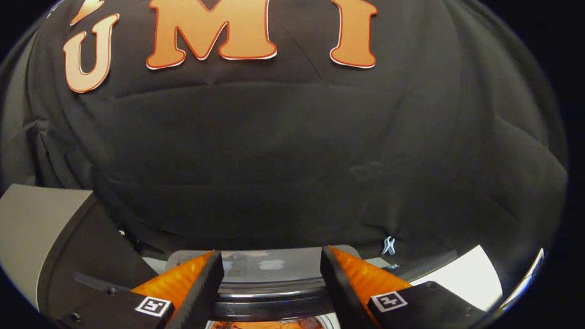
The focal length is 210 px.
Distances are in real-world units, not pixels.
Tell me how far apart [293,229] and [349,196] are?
0.962ft

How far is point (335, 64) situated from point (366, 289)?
2.115ft

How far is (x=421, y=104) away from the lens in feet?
2.255

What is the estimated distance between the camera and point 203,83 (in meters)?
0.509

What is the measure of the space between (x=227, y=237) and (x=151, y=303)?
2.853ft

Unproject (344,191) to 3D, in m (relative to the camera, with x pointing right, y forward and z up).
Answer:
(0.212, 0.806, -0.121)

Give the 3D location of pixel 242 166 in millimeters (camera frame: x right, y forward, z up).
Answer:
(-166, 670, -8)

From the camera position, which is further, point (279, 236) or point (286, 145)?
point (279, 236)

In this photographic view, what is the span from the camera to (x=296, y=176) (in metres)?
0.725

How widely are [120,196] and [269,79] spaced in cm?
82.5

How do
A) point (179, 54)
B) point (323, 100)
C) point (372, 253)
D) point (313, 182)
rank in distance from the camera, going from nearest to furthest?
1. point (179, 54)
2. point (323, 100)
3. point (313, 182)
4. point (372, 253)

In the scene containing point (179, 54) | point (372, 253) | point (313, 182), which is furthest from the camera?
point (372, 253)

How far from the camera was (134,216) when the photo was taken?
2.425ft

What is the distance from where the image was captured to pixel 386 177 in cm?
82.0

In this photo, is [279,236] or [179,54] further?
[279,236]

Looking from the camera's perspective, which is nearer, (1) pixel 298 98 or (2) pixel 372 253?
(1) pixel 298 98

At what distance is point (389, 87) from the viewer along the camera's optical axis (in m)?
0.631

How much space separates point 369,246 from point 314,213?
513 millimetres

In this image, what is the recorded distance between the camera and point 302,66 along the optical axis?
0.542 metres

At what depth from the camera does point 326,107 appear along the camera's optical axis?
2.044 ft

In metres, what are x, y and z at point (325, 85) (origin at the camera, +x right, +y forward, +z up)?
(0.107, 0.587, 0.277)

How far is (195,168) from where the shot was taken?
64.7 cm

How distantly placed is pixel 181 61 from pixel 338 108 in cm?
50.7
